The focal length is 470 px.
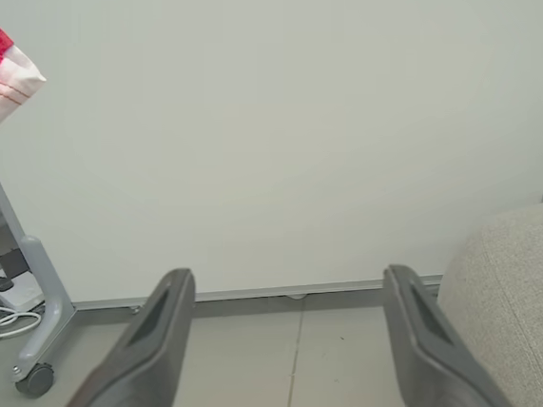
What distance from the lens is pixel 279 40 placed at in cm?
70.4

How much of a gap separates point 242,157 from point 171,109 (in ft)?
0.444

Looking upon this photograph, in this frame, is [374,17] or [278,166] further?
[278,166]

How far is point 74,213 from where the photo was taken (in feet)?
2.883

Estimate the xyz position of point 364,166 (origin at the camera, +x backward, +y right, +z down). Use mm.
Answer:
(-779, 156, -60)

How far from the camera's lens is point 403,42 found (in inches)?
27.12

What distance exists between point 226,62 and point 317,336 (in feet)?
1.695

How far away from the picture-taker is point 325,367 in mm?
802

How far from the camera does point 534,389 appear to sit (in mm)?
317

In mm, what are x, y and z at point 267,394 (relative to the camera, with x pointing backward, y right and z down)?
(-772, -7, 326)

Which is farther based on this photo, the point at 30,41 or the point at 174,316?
the point at 30,41

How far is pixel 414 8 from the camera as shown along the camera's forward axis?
2.189ft

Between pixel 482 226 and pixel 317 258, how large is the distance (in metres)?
0.388

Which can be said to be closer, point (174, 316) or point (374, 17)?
point (174, 316)

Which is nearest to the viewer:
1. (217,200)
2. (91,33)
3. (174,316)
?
(174,316)

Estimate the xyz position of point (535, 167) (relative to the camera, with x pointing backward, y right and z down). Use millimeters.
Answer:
(-750, 431, -58)

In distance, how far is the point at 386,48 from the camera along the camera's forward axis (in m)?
0.695

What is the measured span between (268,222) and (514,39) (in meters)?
0.477

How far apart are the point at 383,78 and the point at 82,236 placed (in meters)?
0.618

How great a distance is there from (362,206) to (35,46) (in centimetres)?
58.2

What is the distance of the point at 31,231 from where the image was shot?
908mm

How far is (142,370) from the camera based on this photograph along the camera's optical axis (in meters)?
0.079

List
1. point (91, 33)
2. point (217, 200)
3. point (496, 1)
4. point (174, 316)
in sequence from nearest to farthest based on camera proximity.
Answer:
point (174, 316)
point (496, 1)
point (91, 33)
point (217, 200)
